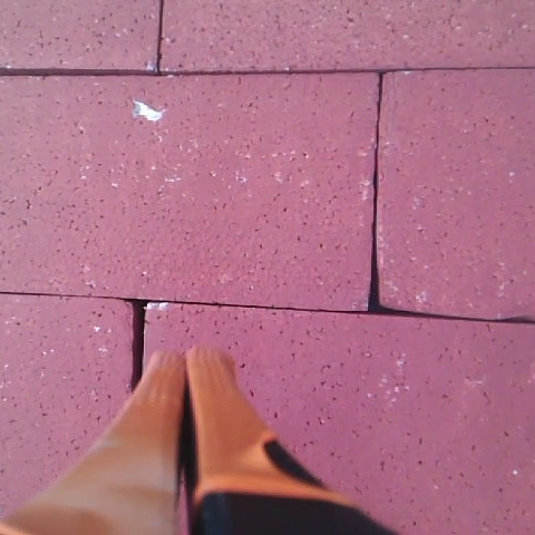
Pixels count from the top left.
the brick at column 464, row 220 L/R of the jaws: Right
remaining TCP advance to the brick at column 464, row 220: 14.5 centimeters
